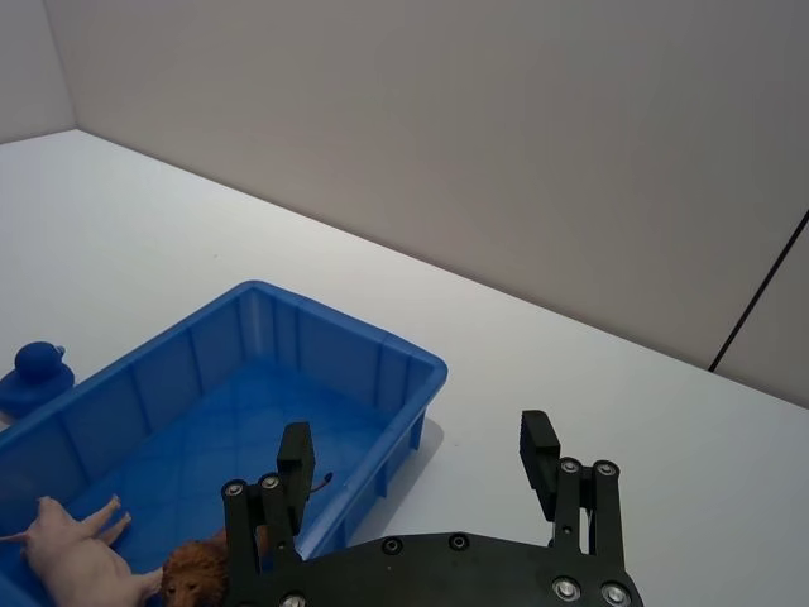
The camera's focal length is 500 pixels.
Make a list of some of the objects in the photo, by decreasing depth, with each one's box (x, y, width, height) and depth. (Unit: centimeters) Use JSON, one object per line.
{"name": "blue plastic bin", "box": [0, 282, 447, 325], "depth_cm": 37.5}
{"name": "blue rubber duck", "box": [0, 341, 75, 79], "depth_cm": 34.6}
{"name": "pink pig figurine", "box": [0, 496, 162, 111], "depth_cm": 24.6}

